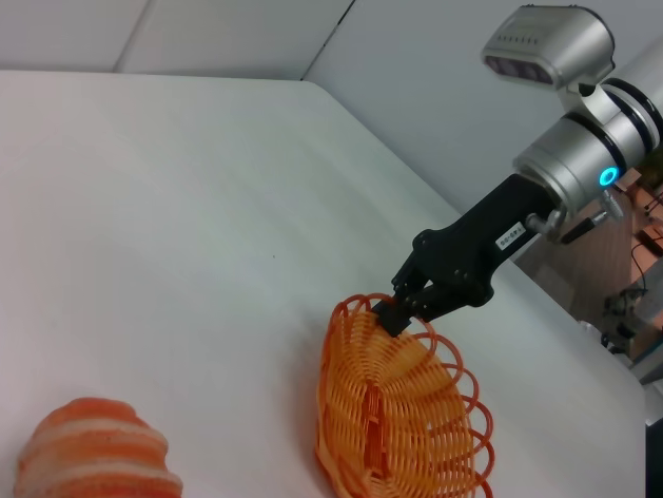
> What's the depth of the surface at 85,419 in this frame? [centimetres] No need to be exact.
around 25 cm
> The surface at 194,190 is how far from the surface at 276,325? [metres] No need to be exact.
around 0.14 m
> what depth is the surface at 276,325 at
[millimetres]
around 441 mm
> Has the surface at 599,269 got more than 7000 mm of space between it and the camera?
no
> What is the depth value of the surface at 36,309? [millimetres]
around 329 mm
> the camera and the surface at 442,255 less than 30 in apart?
yes
